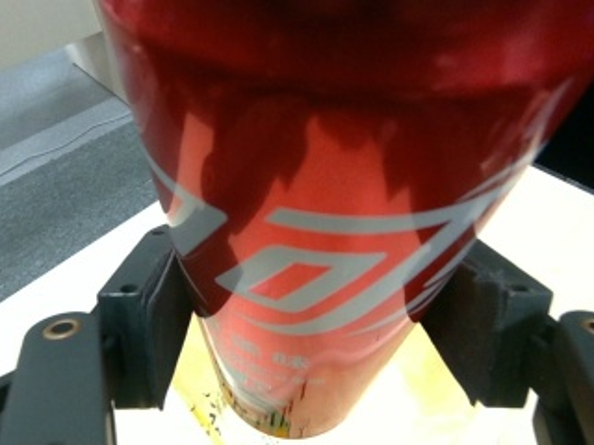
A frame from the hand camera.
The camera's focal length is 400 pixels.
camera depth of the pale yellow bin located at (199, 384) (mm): 313
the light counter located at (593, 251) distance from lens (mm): 405
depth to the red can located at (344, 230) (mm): 52
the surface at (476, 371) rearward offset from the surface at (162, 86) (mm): 36
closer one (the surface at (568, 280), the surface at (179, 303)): surface at (179, 303)
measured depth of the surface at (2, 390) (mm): 60
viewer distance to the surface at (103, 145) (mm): 1476
